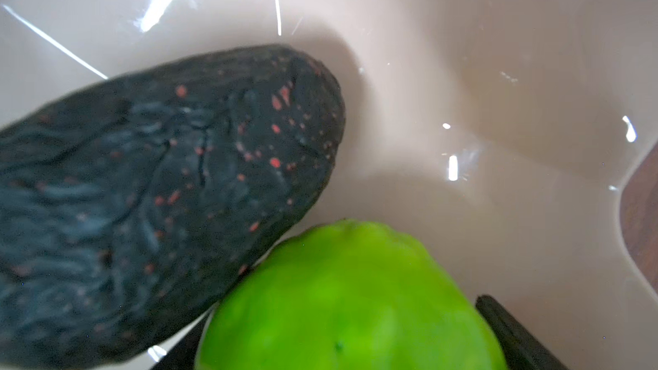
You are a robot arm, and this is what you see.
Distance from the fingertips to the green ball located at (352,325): 35 mm.
